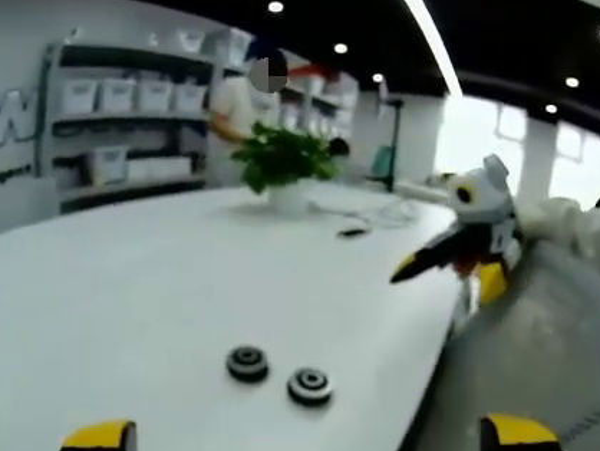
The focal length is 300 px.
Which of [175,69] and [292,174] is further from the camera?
[175,69]

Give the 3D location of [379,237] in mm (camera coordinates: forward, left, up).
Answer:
(856, -227, -31)

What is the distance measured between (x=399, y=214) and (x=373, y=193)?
0.660 meters

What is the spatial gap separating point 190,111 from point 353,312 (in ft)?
7.871

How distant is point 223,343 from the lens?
1.072 ft

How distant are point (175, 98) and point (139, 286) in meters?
2.220

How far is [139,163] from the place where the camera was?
232.4 centimetres

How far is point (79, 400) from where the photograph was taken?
0.200 m

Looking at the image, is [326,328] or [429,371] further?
[326,328]

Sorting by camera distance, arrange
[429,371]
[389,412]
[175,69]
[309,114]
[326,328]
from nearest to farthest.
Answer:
[389,412], [429,371], [326,328], [175,69], [309,114]

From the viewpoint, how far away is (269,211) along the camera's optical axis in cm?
104.1

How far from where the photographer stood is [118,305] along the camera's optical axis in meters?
0.378

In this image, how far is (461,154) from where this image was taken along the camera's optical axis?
182.96 inches

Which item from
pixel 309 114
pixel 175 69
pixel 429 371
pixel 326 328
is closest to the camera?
pixel 429 371

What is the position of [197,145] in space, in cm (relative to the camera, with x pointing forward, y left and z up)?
(303.1, 106.3, 86.8)

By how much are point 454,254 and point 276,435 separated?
11.45 inches

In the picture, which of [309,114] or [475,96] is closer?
[309,114]

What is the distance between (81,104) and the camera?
158.9 cm

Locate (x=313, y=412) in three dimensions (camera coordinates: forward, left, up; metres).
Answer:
(0.238, -0.012, -0.167)

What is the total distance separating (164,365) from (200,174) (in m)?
2.670

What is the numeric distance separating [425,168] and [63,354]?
214.69 inches

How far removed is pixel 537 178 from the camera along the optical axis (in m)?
3.994

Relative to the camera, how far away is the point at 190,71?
98.10 inches
